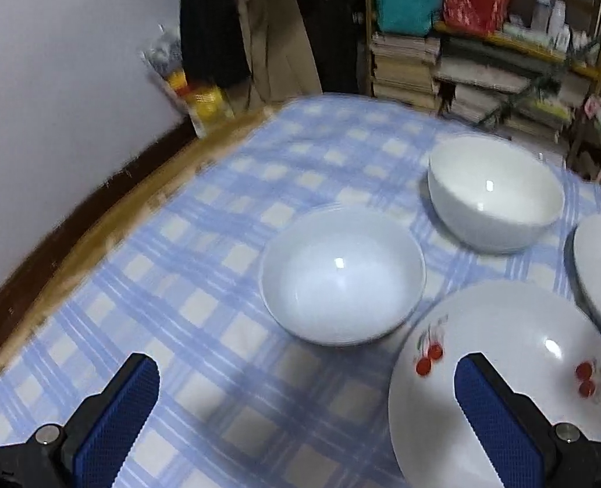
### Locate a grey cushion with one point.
I can't find the grey cushion in this picture.

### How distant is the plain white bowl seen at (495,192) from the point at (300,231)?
roughly 21.4 centimetres

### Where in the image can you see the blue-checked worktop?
(219,433)

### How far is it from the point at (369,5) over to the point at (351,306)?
Estimated: 90.4 centimetres.

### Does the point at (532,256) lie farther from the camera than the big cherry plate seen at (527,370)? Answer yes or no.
yes

